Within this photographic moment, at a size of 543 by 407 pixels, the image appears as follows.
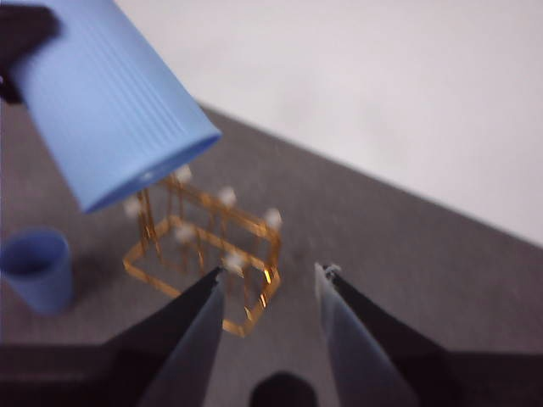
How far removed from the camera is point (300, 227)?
72.8 centimetres

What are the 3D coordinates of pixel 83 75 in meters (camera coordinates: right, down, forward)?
(-0.108, -0.071, 0.214)

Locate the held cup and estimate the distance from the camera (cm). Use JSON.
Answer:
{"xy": [111, 102], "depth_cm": 21.2}

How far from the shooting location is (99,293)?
0.568 metres

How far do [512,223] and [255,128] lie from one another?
607 mm

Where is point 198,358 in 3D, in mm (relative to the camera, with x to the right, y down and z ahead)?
(-20, 39, 96)

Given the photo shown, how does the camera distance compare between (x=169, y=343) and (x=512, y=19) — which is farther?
(x=512, y=19)

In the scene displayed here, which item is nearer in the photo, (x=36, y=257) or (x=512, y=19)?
(x=36, y=257)

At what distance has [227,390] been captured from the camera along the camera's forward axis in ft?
1.664

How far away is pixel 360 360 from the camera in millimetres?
92

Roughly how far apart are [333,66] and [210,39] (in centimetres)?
28.4

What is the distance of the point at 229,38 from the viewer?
828 millimetres

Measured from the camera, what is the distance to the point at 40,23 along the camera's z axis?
0.213 meters

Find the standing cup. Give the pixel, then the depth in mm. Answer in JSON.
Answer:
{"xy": [34, 270], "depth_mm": 540}

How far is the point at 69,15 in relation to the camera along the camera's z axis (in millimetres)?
222

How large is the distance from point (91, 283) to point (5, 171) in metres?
0.300

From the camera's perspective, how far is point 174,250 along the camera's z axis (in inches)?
25.31

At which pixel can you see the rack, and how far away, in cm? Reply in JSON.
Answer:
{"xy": [204, 255], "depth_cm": 64.5}

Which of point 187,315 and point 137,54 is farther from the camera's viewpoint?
point 137,54

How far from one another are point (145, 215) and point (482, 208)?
26.94 inches
